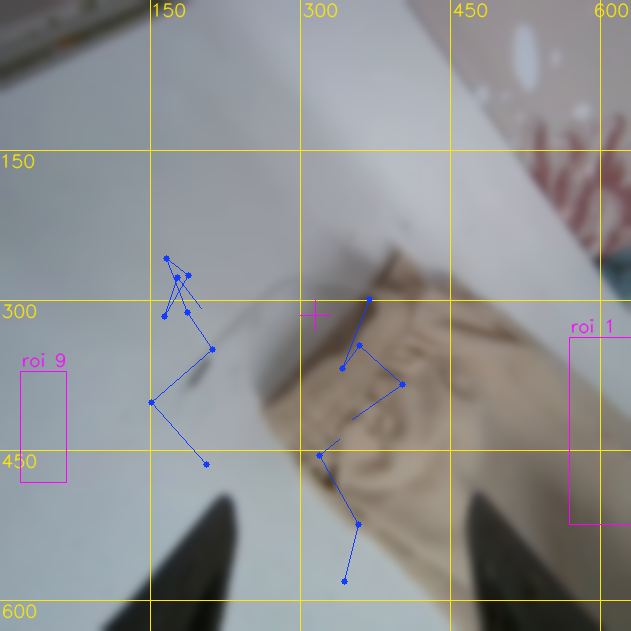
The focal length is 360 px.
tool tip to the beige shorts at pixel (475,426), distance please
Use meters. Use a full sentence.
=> The gap from the gripper tips to the beige shorts at pixel (475,426) is around 0.220m.
